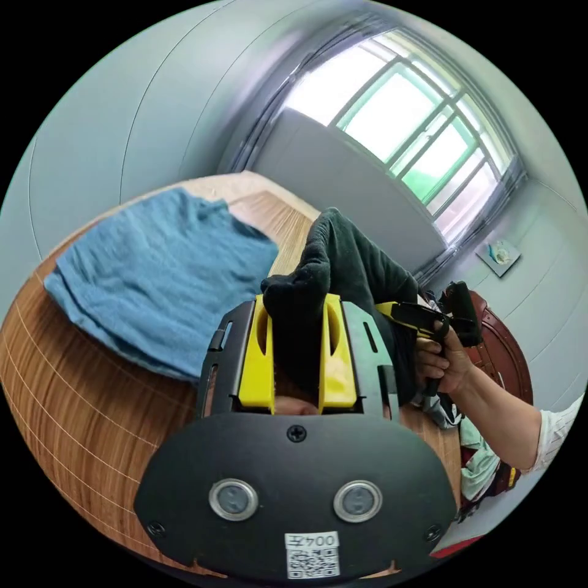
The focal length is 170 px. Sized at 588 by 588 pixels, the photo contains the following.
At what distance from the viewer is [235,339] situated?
0.085m

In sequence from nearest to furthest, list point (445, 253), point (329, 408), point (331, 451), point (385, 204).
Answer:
point (331, 451), point (329, 408), point (385, 204), point (445, 253)

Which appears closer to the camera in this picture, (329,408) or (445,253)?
(329,408)

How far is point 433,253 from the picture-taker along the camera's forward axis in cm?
196.6

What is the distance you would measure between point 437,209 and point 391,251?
915 mm

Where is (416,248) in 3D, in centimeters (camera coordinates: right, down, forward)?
(164.4, -67.9, 193.6)

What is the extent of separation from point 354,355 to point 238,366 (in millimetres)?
55

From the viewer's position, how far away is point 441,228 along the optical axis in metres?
1.749

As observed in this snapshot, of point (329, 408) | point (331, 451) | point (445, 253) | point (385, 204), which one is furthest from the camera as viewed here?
point (445, 253)

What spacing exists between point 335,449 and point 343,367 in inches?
1.49

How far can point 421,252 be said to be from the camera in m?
1.969

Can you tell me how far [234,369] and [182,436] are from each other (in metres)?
0.037

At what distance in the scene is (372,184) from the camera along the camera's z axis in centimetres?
142.4

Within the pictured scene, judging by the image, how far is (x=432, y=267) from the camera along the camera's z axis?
2.098 m

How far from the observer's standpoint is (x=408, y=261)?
81.47 inches

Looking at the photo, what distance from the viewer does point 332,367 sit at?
74mm

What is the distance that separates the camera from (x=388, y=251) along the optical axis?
196.9 centimetres

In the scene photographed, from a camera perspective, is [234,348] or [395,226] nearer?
[234,348]

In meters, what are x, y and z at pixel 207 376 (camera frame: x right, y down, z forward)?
(-0.040, 0.035, 0.068)

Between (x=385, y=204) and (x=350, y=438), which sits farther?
(x=385, y=204)

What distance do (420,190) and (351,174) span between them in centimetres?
96.6

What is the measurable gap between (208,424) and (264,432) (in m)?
0.020

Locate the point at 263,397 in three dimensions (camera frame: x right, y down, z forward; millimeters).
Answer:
(-13, 39, 63)
